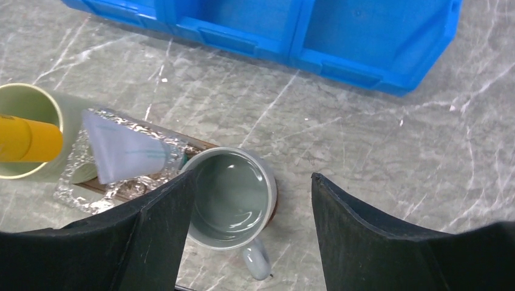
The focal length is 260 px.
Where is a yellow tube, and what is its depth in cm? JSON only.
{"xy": [31, 139], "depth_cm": 16.9}
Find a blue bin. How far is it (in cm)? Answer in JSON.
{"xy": [370, 43], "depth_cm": 36.7}
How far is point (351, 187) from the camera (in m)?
0.346
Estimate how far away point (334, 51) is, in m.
0.366
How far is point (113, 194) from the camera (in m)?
0.241
